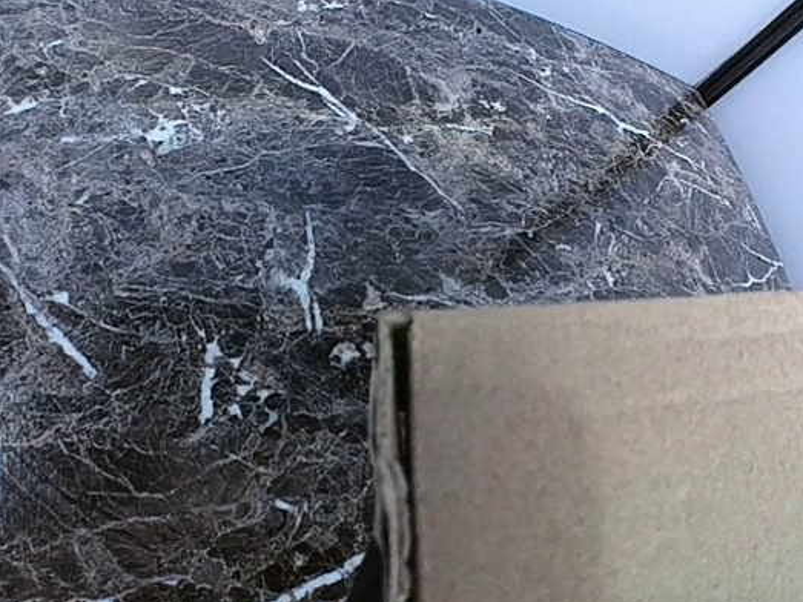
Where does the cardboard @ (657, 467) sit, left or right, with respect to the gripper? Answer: right
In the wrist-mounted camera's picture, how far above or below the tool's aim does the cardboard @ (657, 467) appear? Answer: 1.7 inches up
